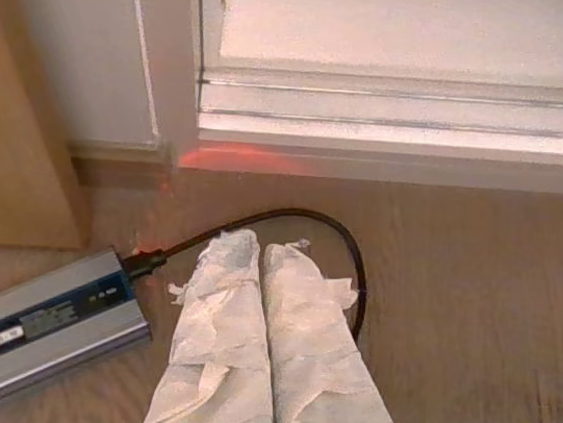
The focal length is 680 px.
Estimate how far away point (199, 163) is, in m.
0.858
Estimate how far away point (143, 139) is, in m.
0.824
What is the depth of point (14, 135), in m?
0.616
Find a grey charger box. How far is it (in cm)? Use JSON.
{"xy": [65, 320], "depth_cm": 74.3}
